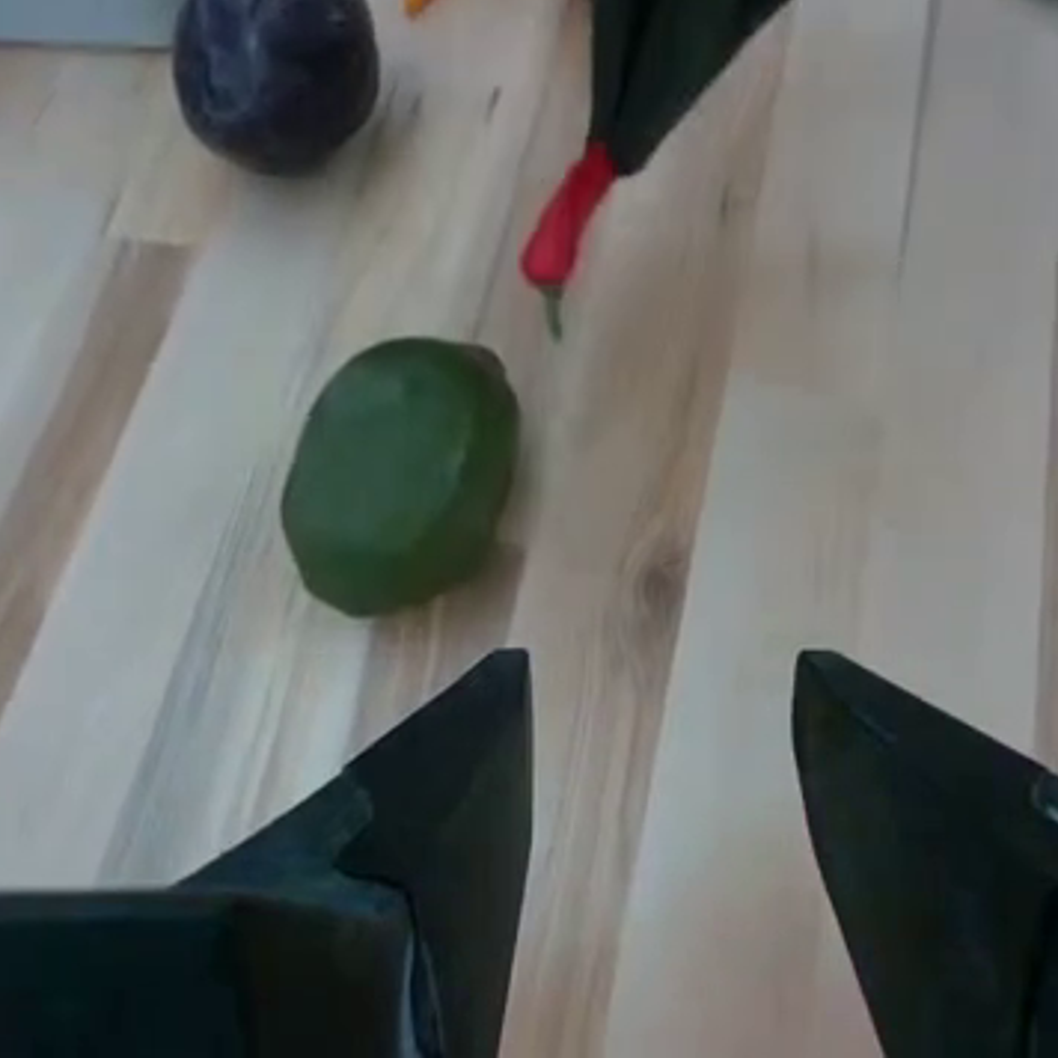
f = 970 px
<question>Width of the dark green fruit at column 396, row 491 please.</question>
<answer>About 5.2 centimetres, judging by the image.</answer>
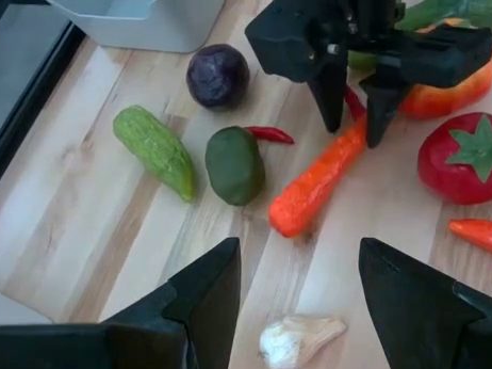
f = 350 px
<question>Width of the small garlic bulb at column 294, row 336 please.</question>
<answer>About 3.3 centimetres, judging by the image.</answer>
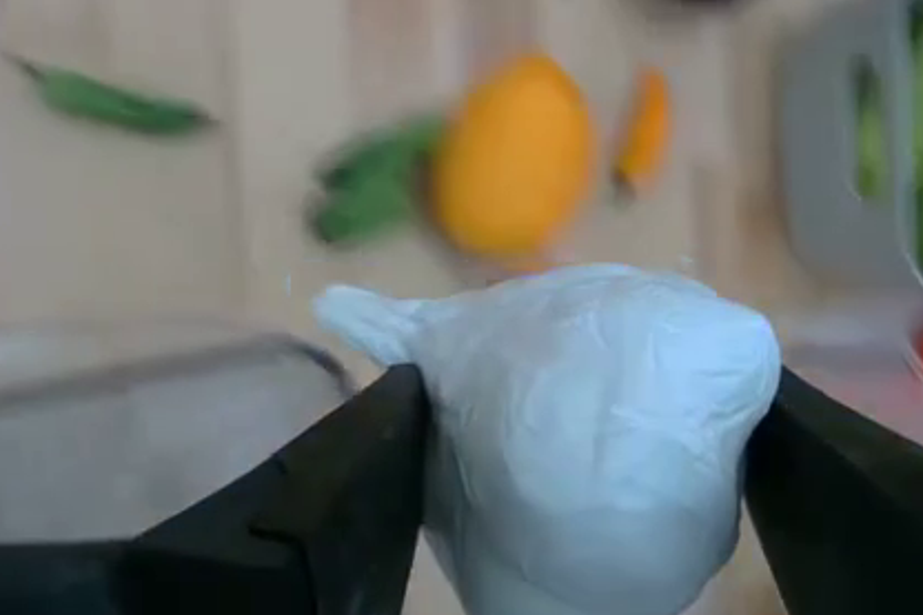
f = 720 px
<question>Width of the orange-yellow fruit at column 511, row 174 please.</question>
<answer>About 5.5 centimetres, judging by the image.</answer>
